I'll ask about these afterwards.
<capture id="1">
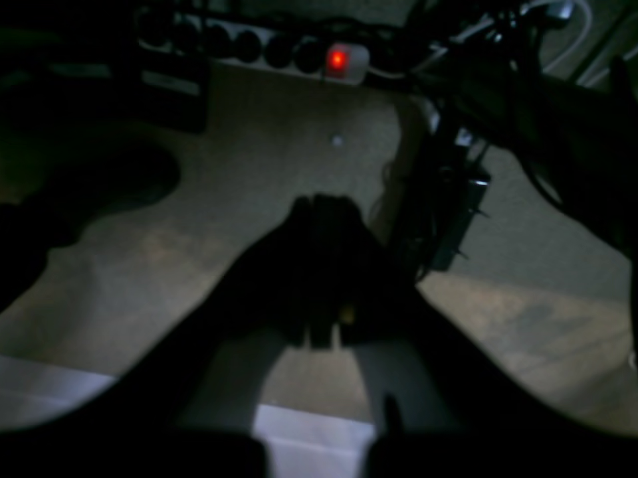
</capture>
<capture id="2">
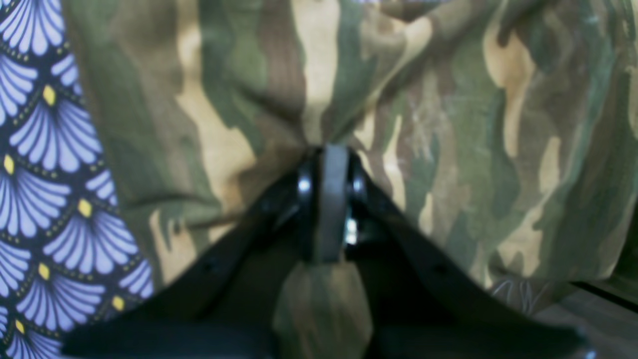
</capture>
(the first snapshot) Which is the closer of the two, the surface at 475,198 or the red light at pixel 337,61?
the red light at pixel 337,61

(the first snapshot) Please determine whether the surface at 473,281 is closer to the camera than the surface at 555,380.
yes

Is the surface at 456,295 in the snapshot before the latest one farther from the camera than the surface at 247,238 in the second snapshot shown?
yes

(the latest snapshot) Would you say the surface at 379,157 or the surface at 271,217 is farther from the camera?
the surface at 379,157

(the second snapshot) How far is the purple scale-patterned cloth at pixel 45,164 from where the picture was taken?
roughly 0.085 metres

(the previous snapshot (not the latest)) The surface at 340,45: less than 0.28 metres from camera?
no

